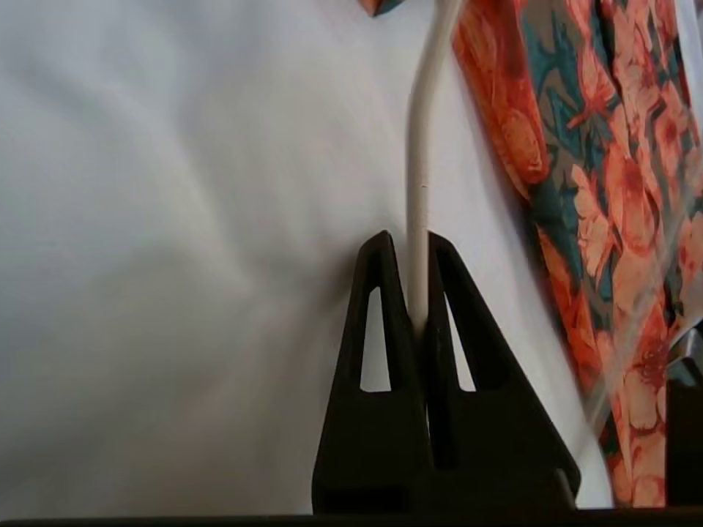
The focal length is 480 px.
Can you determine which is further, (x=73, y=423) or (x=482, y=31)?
(x=482, y=31)

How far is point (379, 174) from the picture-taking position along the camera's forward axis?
131 millimetres

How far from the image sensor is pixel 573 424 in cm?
21.5

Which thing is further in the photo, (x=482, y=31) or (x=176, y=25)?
(x=482, y=31)

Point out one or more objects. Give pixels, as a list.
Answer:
- thin cream wire hanger [419, 146]

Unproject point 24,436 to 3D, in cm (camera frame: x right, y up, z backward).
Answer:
(-4.6, -2.5, -6.7)

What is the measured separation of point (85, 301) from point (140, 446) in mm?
26

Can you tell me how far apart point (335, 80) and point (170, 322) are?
7.5 centimetres

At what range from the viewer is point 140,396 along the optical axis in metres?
0.078

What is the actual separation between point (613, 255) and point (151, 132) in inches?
11.18

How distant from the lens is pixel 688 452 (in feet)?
1.323

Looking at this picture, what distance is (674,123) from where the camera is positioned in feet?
1.590

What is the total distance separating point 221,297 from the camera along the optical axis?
3.53 inches

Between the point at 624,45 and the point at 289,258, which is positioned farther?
the point at 624,45

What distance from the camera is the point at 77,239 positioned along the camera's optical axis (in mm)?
72

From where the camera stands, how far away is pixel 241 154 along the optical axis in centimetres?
9.8

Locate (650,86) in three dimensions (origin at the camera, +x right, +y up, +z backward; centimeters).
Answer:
(27.3, 16.2, -42.1)

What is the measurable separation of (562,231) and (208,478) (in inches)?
6.76
